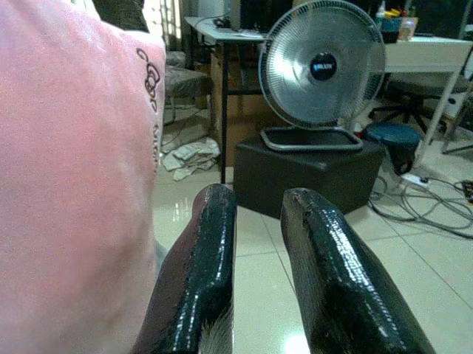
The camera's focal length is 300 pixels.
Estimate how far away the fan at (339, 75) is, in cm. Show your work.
Real size ≈ 42.1 cm
Opposite edges: (259, 75), (383, 75)
Size in pixels = 383 − 259 = 124 px
Distance from the camera = focal length × real size ÷ size in pixels = 300 × 42.1 ÷ 124 = 101.9 cm
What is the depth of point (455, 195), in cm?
137.1
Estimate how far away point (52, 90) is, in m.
0.189
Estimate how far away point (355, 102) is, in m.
1.052
